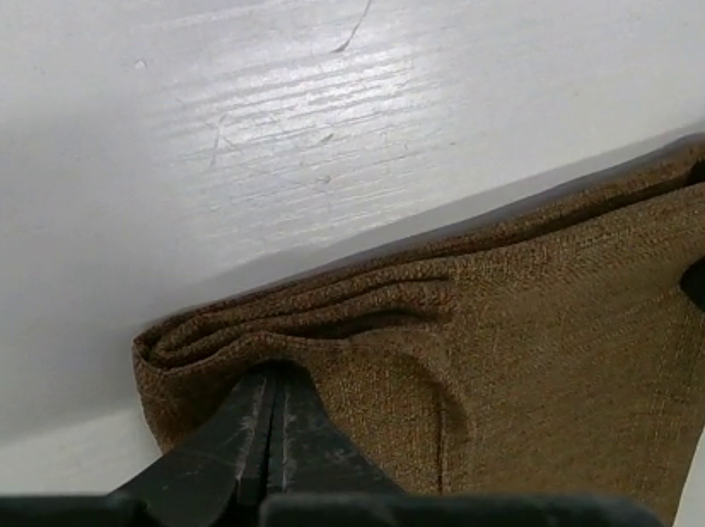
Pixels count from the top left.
Q1. Depth ordering question: the spot at [471, 439] in front of the spot at [128, 398] relative to the camera?
A1. no

Q2. Depth ordering question: the spot at [355, 104] in front of the spot at [359, 413] relative to the camera?
A2. yes

Q3. Depth ordering question: the spot at [625, 304] in front of the spot at [639, 476] relative to the camera?
A3. yes

Q4. Checking: how far is the spot at [279, 333] from my camera right now?
A4. The scene depth at the spot at [279, 333] is 0.139 metres.

Q5. Compute the norm of the vector from the spot at [355, 104] to the spot at [471, 439].
A5. Between the spot at [355, 104] and the spot at [471, 439], the distance is 0.101 metres.

